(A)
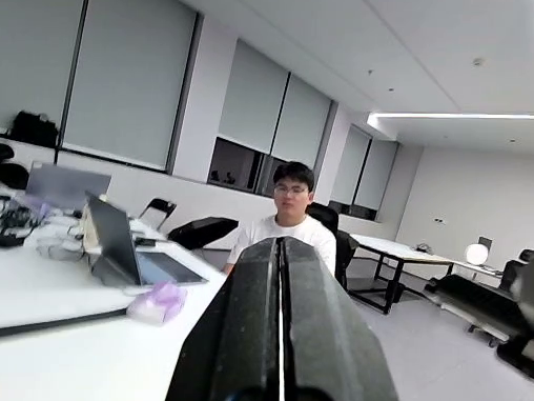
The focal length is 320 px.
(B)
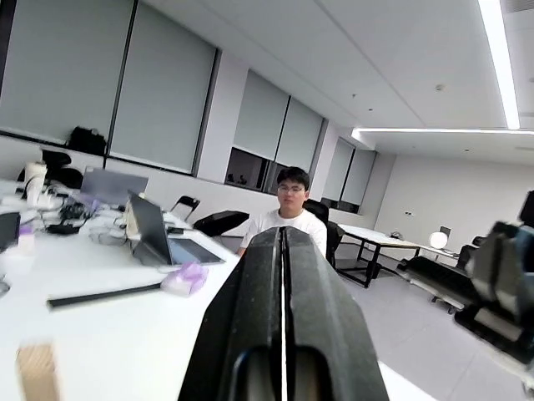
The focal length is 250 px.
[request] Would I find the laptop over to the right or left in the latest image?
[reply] left
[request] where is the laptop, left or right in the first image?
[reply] left
